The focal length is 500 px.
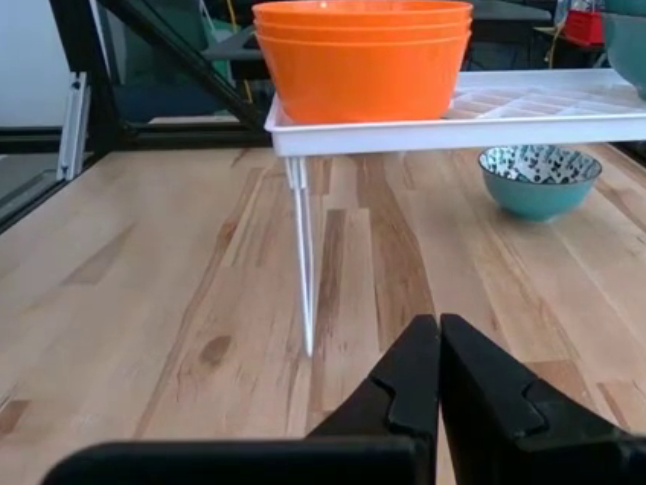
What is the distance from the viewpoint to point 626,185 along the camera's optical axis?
21.29 inches

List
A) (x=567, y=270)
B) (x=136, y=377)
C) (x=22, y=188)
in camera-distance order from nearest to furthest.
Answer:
1. (x=136, y=377)
2. (x=567, y=270)
3. (x=22, y=188)

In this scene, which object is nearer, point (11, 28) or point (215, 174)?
point (215, 174)

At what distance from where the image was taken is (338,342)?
1.122ft

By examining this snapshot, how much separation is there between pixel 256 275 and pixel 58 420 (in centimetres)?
17.5

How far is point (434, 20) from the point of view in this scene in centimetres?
24.9

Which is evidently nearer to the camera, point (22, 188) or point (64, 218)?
point (64, 218)

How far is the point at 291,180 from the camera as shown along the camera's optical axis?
0.285 meters

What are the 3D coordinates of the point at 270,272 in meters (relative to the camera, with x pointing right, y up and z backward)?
(-0.043, -0.026, -0.432)

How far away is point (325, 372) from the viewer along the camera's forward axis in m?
0.316

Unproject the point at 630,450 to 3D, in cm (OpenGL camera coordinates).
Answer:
(2.2, -1.5, -3.2)

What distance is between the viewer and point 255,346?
0.346 m

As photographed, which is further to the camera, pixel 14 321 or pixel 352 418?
pixel 14 321

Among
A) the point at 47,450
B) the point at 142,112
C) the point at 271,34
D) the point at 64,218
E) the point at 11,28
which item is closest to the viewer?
the point at 271,34

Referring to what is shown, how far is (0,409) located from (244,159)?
0.447 metres

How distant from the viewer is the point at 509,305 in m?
0.361

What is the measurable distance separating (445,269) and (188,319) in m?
0.208

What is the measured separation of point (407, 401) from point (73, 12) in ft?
2.494

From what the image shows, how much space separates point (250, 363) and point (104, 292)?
0.162 metres

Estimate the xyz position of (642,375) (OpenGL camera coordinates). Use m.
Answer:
(0.201, -0.085, -0.283)

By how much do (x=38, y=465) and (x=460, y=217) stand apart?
39.1 centimetres

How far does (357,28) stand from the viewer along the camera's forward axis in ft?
0.811

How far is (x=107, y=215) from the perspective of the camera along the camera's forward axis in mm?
560
